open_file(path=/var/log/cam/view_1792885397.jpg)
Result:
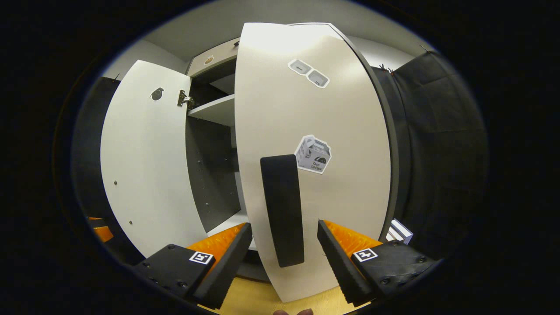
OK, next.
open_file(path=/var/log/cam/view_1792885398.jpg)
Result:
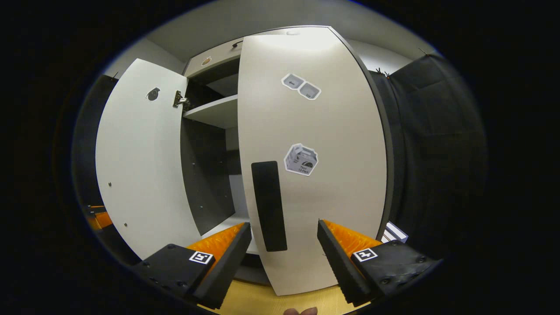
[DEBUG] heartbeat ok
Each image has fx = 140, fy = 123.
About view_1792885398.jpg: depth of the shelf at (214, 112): 0.380 m
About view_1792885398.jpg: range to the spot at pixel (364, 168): 0.181 m
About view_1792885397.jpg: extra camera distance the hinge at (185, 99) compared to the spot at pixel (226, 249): 0.230 m
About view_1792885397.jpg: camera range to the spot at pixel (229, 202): 0.540 m
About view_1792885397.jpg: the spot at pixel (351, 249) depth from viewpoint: 0.077 m
